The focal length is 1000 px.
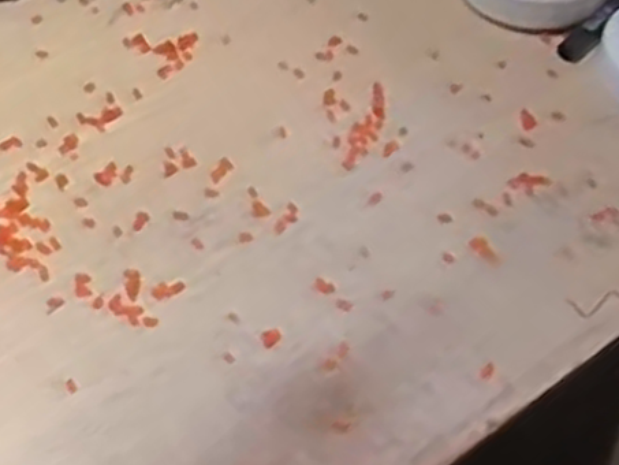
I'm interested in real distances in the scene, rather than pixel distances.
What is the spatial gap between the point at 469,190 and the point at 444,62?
0.112 metres

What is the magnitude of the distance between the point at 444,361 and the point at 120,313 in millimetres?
181

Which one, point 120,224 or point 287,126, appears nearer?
point 120,224

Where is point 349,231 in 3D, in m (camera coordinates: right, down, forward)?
(0.023, 0.000, 0.600)

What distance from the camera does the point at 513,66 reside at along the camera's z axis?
2.270 ft

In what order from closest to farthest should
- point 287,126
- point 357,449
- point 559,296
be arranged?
point 357,449 → point 559,296 → point 287,126

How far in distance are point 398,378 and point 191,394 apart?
0.369 feet

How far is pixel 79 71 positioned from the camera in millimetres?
667

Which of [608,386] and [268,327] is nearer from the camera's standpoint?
[268,327]

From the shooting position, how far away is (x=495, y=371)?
0.557 m

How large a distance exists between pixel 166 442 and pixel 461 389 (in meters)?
0.160

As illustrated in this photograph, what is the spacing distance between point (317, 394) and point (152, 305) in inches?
4.14

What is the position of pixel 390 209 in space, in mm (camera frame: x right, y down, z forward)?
(47, -14, 610)

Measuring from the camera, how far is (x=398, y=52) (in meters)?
0.700

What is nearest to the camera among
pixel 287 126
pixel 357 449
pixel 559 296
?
pixel 357 449

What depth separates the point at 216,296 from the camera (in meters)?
0.571

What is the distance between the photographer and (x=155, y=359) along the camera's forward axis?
0.545m

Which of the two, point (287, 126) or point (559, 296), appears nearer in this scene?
point (559, 296)

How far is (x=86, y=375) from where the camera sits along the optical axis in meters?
0.536

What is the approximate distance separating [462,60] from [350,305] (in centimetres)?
21.0

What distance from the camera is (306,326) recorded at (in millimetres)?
566

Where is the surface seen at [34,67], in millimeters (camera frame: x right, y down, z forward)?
(-187, -112, 667)

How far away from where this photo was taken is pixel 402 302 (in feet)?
1.894
